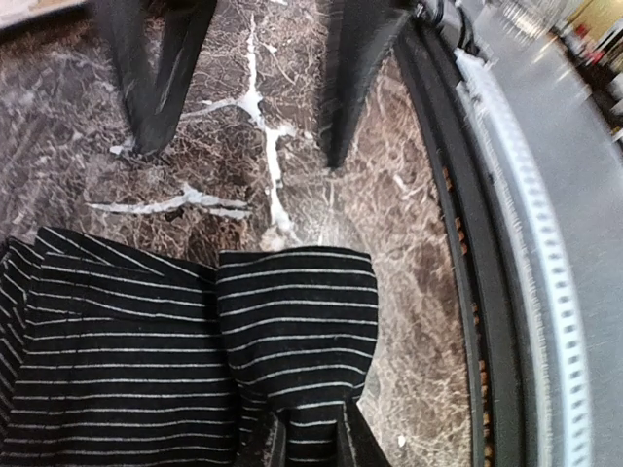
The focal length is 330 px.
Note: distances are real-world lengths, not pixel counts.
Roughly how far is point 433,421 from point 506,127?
245mm

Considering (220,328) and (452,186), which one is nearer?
(220,328)

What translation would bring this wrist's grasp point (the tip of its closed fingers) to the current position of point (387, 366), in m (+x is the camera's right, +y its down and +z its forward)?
(0.034, 0.003, 0.043)

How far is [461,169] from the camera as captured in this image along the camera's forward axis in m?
0.202

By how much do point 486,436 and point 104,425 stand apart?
0.173 meters

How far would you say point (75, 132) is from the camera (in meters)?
0.135

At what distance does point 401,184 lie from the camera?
0.180 m

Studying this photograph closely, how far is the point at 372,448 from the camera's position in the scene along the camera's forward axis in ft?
0.205

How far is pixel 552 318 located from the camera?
0.174m

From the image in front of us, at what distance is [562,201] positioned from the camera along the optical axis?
0.765ft

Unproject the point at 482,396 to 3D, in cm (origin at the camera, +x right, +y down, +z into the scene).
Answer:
(9.2, 8.3, 14.1)

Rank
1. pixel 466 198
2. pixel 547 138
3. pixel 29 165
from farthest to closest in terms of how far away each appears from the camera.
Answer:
pixel 547 138 → pixel 466 198 → pixel 29 165

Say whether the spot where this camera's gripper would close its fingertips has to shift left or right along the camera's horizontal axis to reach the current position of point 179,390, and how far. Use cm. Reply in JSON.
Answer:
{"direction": "left", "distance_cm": 4.2}

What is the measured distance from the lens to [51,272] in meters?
0.093

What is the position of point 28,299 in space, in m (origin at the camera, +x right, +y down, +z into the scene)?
(-0.095, 0.022, 0.087)

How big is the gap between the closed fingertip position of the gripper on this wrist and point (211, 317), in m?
0.044

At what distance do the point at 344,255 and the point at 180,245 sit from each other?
70mm

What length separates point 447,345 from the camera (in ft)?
0.483

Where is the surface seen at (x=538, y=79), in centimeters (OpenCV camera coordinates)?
(33.3, -22.0, 35.5)

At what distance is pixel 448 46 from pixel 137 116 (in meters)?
0.323

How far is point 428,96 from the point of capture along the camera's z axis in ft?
0.745

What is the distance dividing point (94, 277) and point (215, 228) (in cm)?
5.5

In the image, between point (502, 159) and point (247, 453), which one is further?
point (502, 159)

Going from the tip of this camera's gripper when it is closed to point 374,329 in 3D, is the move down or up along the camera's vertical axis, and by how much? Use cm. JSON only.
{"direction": "up", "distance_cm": 2.6}

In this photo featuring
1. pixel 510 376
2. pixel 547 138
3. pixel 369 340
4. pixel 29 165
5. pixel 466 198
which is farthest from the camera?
pixel 547 138

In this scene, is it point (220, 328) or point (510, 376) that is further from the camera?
point (510, 376)

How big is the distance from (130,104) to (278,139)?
89 mm
